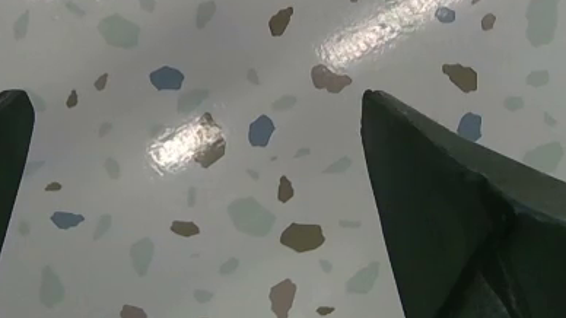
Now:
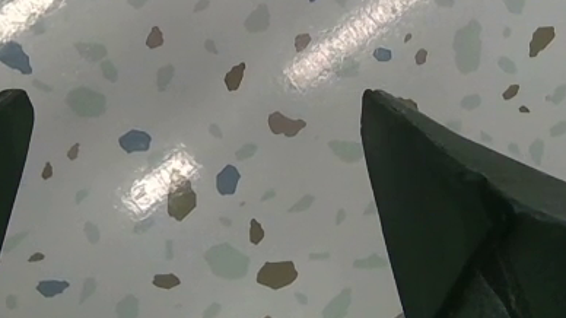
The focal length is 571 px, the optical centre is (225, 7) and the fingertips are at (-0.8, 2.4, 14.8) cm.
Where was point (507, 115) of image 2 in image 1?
out of view
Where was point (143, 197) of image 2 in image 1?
[169, 138]
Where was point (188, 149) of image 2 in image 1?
[222, 94]
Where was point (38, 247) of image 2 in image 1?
[56, 176]
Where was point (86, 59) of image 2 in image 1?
out of view
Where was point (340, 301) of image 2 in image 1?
[367, 273]
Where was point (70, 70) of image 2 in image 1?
out of view
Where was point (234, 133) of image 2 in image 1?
[273, 82]
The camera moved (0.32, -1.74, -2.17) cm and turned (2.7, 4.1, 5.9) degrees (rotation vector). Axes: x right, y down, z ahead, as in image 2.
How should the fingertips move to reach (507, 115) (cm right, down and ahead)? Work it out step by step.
Same point in image 1: out of view, so can't triangulate
Estimated depth ~ 30.0 cm
Right of the camera ~ 15.0 cm
Down from the camera ~ 5.7 cm
From the fingertips = (right, down, depth) - fingertips = (15.0, 5.7, 30.0) - (-0.8, 2.4, 14.8) = (15.8, 3.3, 15.2) cm
Between the fingers? no
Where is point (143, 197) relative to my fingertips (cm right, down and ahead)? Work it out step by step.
Same point in image 1: (169, 138)
Lens distortion: small
Corrected for the turn = (169, 138) rotated by (-2.7, -4.1, -5.9) degrees = (142, 175)
Disparity in y = 175 - 197 = -22 px
Pixels from centre = 175 - 7 = 168 px
Depth = (focal length * move down - pixels from centre * move ahead) / disparity = (571 * (-1.74) - 168 * (-2.17)) / (-22) = (-993.54 - (-364.56)) / (-22) = -628.98 / (-22) = 28.6 cm
Right of the camera = (x - centre x) * depth / focal length = (143 - 225) * 28.6 / 571 = -4.1 cm
Down from the camera = (y - centre y) * depth / focal length = (197 - 7) * 28.6 / 571 = 9.5 cm
From the fingertips = (right, down, depth) - fingertips = (-4.1, 9.5, 28.6) - (-0.8, 2.4, 14.8) = (-3.3, 7.1, 13.8) cm
Between the fingers? no
